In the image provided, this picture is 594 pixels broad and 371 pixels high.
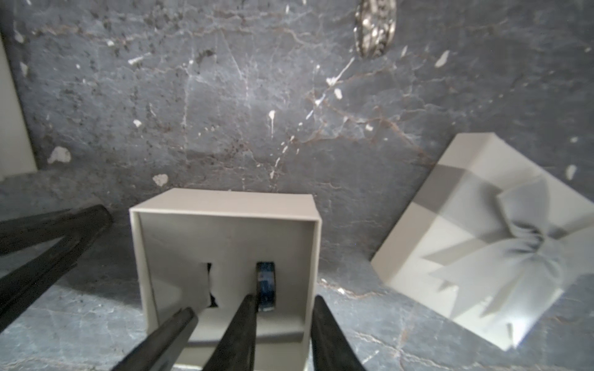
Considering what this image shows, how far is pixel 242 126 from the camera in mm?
102

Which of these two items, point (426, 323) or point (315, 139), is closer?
point (315, 139)

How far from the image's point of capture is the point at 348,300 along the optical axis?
0.12 metres

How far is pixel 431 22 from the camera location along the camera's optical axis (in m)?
0.09

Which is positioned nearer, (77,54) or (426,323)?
(77,54)

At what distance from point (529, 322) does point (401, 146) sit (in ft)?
0.32

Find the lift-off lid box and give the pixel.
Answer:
[224,205]

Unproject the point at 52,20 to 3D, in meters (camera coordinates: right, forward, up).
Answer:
(-0.105, 0.093, 0.070)

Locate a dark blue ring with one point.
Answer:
[266, 283]

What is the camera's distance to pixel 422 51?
0.09 metres

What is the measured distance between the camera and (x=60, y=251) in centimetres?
9.3

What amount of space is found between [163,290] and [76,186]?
0.244ft

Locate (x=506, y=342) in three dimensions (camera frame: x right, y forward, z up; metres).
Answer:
(0.109, 0.103, -0.072)

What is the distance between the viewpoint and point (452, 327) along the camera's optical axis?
125mm

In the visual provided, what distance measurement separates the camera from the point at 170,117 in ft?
0.33

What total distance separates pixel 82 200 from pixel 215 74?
0.10m

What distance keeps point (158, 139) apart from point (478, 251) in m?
0.15

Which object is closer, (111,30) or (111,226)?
(111,30)

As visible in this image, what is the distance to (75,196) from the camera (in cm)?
11.2
